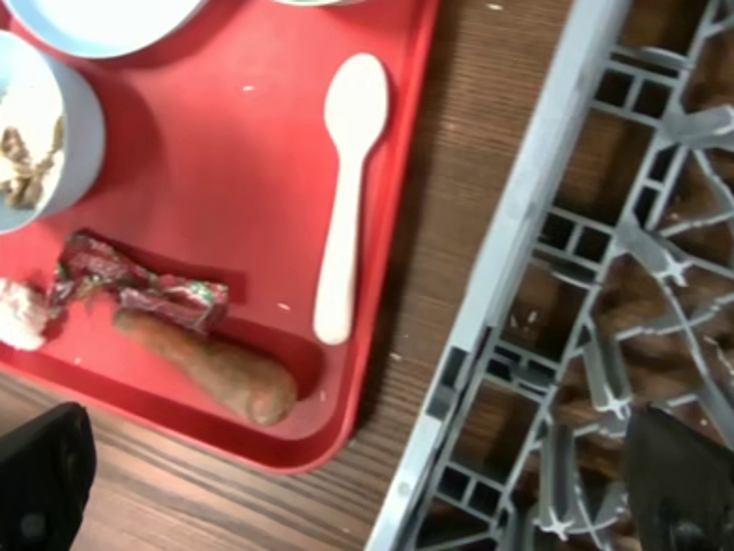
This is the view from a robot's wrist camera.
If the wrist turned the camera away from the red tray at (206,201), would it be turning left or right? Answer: right
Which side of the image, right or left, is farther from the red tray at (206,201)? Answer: right
